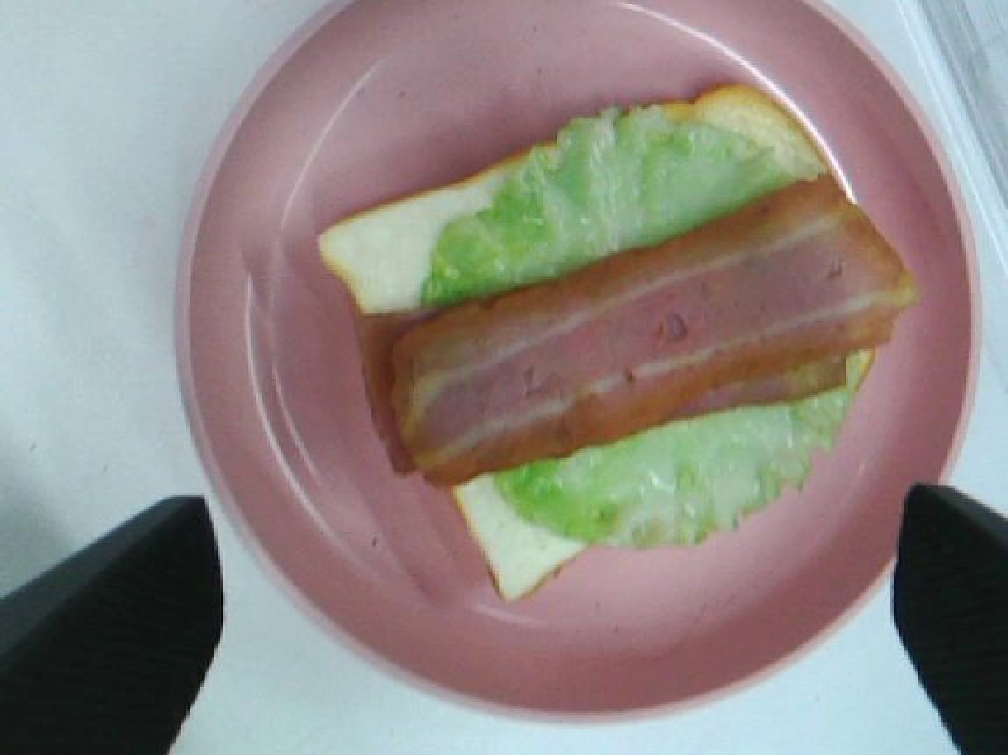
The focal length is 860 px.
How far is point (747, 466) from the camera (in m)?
0.235
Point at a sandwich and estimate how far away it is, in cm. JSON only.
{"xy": [622, 329], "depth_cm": 22.0}
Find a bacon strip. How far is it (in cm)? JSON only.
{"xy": [583, 359], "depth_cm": 21.8}
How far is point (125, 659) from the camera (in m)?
0.096
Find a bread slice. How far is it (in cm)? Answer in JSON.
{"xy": [376, 250], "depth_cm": 21.4}
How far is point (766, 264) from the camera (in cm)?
22.6
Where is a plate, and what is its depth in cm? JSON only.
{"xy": [453, 60], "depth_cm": 23.4}
